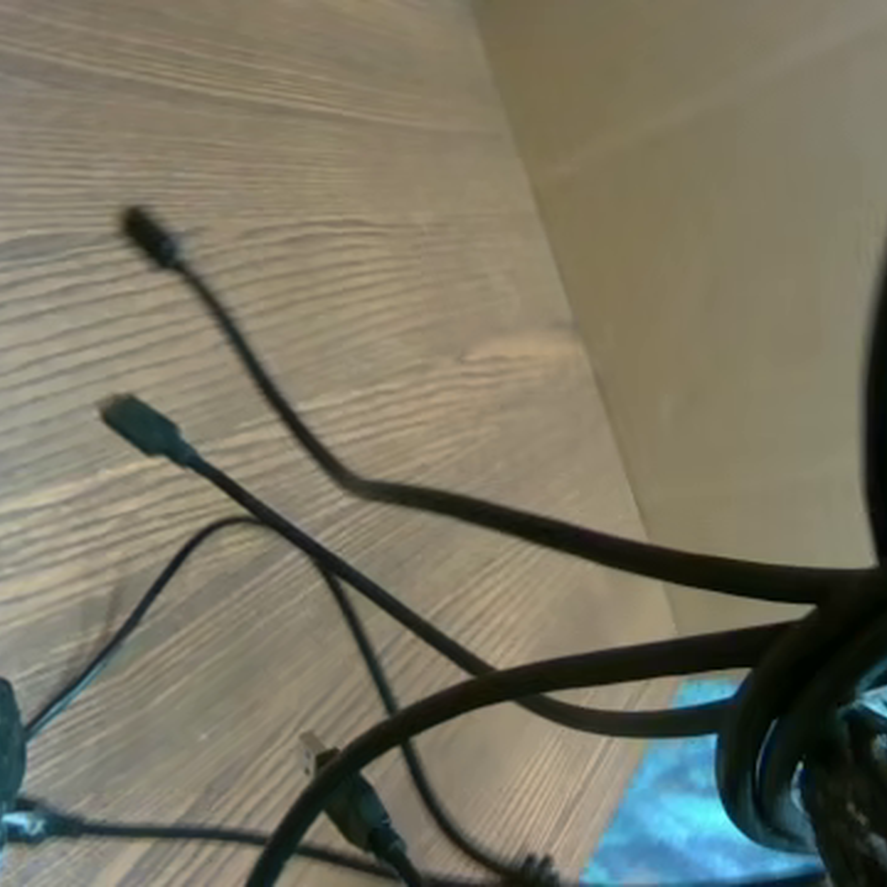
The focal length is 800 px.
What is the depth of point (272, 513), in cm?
46.8
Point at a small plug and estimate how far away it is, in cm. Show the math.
Pixel: (134, 420)
Endpoints: (107, 399), (191, 463)
Span in pixels = √((191 - 107)² + (463 - 399)²) = 106 px
True span ≈ 5.5 cm
Depth = focal length × true span / span in pixels = 800 × 5.5 / 106 = 41.5 cm
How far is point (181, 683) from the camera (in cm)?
39.4
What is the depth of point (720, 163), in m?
0.77
